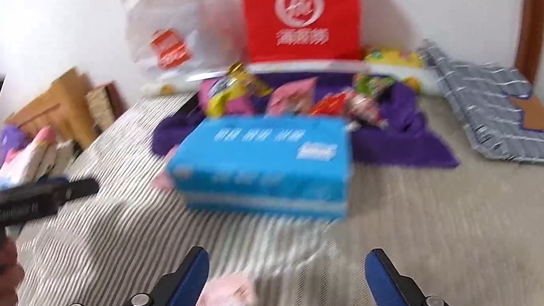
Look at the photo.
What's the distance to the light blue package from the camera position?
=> 7.3 inches
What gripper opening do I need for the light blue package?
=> 3.5 inches
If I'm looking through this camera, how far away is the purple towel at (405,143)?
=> 9.3 inches
